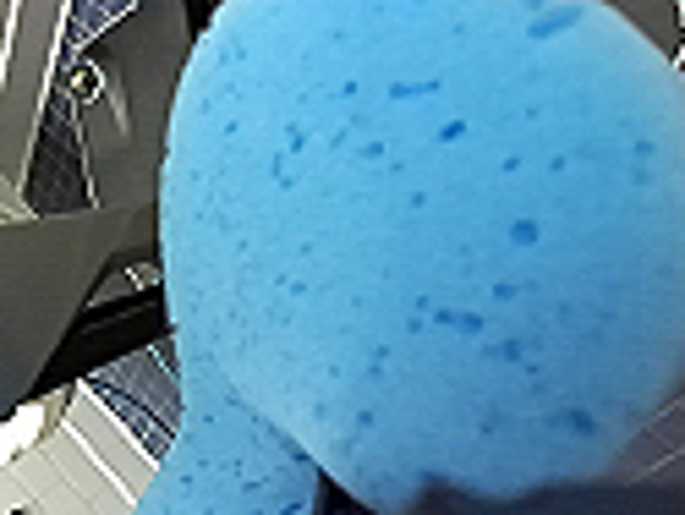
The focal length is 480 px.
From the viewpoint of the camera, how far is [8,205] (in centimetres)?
83.2

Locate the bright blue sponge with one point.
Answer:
(446, 249)

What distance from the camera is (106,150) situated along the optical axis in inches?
23.92

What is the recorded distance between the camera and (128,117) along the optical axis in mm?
580

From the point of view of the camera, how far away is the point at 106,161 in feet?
2.003

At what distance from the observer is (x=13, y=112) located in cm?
92.3

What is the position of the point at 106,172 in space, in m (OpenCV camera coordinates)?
(-0.317, -0.115, 0.613)

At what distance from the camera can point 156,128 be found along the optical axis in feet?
1.847

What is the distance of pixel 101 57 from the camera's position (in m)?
0.576

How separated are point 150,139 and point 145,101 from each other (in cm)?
4.7

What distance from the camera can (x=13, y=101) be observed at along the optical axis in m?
0.910

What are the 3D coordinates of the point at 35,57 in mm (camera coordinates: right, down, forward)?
(-613, -401, 893)
